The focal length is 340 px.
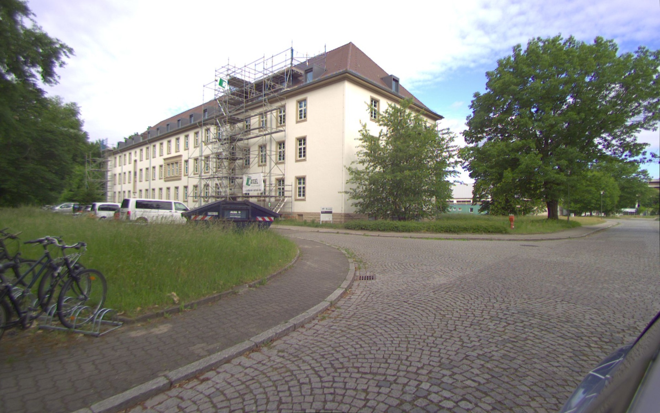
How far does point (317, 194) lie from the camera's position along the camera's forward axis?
1172 inches

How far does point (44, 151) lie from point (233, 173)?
18324 millimetres

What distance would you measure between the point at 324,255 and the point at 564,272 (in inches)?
243

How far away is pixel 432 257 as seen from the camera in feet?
33.6

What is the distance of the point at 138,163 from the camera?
60.1 m

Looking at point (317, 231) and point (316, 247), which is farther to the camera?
point (317, 231)

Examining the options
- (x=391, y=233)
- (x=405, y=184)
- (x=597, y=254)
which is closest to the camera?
(x=597, y=254)

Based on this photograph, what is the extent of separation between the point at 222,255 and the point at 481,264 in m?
6.50

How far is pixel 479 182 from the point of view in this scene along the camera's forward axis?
6308 centimetres

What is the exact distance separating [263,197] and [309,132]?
8.51 m

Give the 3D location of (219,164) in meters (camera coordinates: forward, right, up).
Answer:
(35.60, -11.06, 3.83)

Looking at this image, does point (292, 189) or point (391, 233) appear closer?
point (391, 233)

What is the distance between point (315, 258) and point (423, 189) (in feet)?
58.7

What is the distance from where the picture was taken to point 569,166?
31657mm

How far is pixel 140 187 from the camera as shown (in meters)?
59.2

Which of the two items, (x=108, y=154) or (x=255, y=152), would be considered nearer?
(x=255, y=152)

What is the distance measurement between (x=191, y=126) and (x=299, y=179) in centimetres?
1960

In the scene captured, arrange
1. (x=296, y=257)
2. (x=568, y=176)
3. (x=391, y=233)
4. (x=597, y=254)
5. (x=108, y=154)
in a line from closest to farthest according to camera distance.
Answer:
(x=296, y=257), (x=597, y=254), (x=391, y=233), (x=568, y=176), (x=108, y=154)

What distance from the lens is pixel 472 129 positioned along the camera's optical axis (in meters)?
38.4

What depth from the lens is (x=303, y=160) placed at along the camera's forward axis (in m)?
31.1

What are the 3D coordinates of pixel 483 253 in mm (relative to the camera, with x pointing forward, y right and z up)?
(11151, 5172, -1597)

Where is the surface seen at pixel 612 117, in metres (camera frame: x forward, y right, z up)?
(30.78, 25.84, 7.33)

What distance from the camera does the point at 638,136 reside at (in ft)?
99.6
